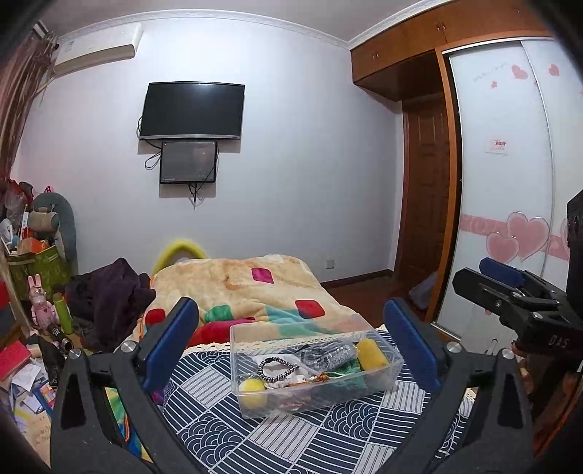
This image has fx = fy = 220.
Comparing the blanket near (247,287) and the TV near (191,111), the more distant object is the TV.
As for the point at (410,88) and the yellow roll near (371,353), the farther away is the point at (410,88).
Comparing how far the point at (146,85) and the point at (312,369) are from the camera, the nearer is the point at (312,369).
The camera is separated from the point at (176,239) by 57 inches.
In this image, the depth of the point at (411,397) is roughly 10 inches.
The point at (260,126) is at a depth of 60 inches.
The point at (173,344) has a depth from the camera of 3 inches.
